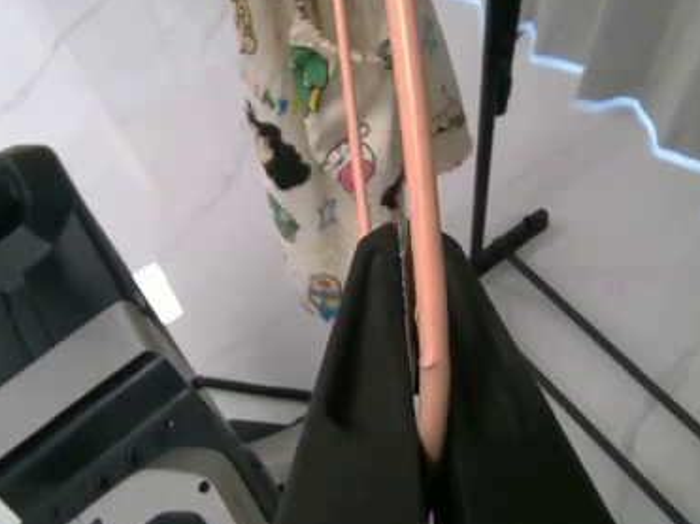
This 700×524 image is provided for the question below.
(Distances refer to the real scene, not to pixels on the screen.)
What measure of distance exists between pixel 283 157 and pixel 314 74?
0.232ft

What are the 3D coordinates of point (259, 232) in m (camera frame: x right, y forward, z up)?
(-0.209, 1.394, 0.068)

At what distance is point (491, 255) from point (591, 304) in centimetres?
21.8

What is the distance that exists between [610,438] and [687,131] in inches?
28.16

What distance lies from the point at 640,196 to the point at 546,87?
37.6cm

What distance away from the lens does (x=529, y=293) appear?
1.233 meters

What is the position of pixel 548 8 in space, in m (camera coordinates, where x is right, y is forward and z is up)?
(0.494, 1.508, 0.636)

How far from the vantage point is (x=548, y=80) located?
4.965 ft

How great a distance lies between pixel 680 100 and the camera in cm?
130.9

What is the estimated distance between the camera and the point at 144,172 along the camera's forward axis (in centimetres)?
151.8

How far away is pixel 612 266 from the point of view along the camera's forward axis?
1239mm

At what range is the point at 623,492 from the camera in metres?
1.020

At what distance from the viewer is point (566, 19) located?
1487 mm

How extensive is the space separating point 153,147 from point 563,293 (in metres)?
1.052

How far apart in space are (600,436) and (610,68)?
85.2cm

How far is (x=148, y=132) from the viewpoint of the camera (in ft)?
5.203

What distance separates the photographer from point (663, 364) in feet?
3.689

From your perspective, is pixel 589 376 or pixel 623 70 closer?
pixel 589 376

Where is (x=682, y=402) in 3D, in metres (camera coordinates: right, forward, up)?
(0.596, 1.085, -0.252)

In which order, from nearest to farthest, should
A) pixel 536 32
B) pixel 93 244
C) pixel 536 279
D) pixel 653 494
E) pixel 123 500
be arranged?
pixel 123 500 < pixel 93 244 < pixel 653 494 < pixel 536 279 < pixel 536 32

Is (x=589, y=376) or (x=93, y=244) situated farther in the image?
(x=589, y=376)

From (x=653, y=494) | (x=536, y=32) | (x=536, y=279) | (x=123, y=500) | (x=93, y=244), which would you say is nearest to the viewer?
(x=123, y=500)

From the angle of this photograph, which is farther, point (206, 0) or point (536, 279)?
point (206, 0)
